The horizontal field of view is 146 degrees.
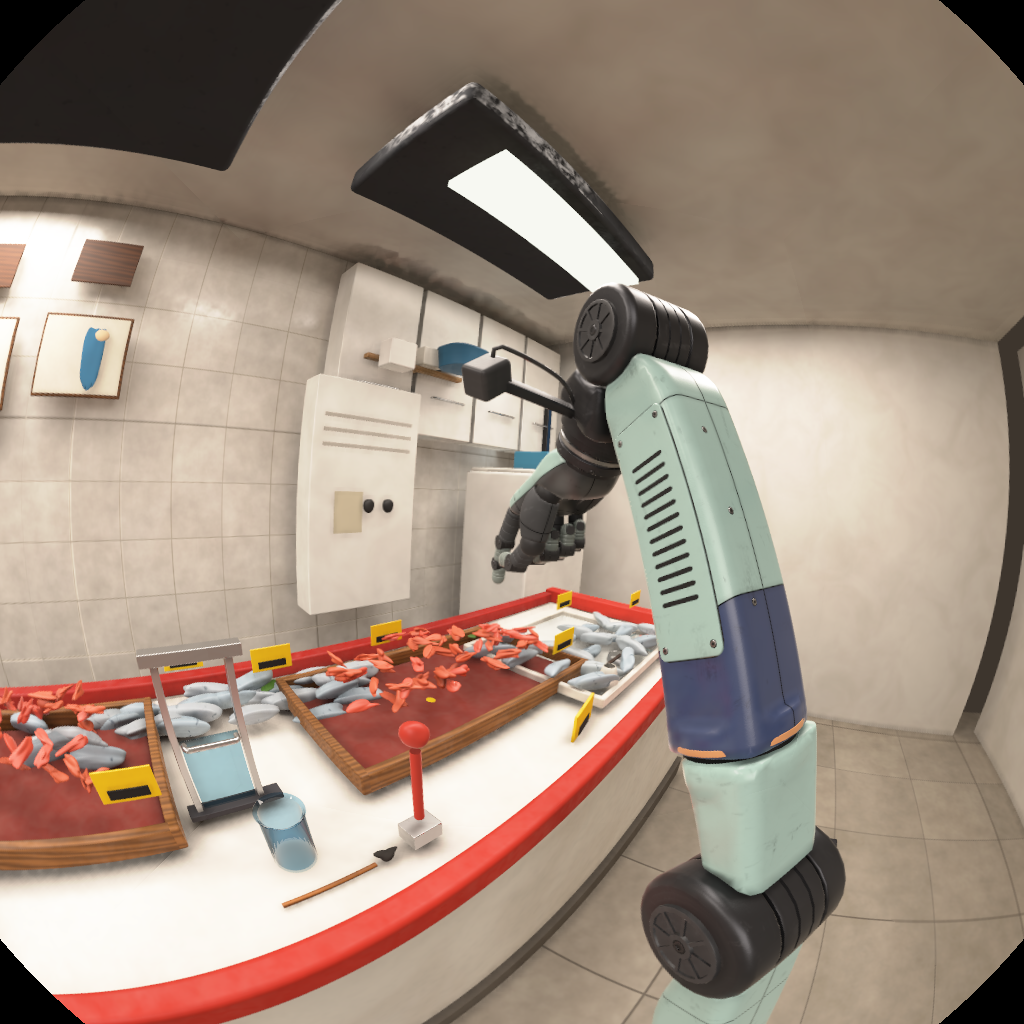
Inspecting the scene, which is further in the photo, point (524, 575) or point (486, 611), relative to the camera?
point (524, 575)

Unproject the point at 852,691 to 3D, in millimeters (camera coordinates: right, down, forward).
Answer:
(2561, 1350, 2037)

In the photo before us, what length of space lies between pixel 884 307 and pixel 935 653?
2469mm

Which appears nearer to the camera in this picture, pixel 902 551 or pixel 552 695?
pixel 552 695

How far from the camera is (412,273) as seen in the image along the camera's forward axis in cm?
238.2

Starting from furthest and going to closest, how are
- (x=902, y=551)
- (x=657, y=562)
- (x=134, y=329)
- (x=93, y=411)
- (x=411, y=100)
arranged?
(x=902, y=551), (x=134, y=329), (x=93, y=411), (x=411, y=100), (x=657, y=562)

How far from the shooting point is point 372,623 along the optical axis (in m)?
2.641

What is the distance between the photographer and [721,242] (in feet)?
5.364

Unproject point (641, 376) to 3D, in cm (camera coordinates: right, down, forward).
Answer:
(7.4, -7.7, 21.3)

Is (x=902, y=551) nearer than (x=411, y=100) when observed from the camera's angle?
No

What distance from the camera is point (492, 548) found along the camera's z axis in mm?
2743

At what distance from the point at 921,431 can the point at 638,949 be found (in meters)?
3.388

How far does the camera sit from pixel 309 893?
1.279 feet

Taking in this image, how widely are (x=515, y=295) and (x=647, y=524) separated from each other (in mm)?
2982

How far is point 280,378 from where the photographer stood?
196.7 centimetres

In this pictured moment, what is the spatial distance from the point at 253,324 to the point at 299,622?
1.806 metres

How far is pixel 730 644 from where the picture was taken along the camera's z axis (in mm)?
155

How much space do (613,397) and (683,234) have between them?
2176 mm

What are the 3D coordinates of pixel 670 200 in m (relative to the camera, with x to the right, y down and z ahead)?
(0.752, -1.478, 1.401)

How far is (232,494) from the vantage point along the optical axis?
1833 mm

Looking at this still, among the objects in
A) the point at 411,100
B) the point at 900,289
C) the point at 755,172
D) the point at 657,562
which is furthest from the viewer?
the point at 900,289

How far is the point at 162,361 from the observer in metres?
1.406

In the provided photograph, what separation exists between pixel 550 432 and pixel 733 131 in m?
2.796
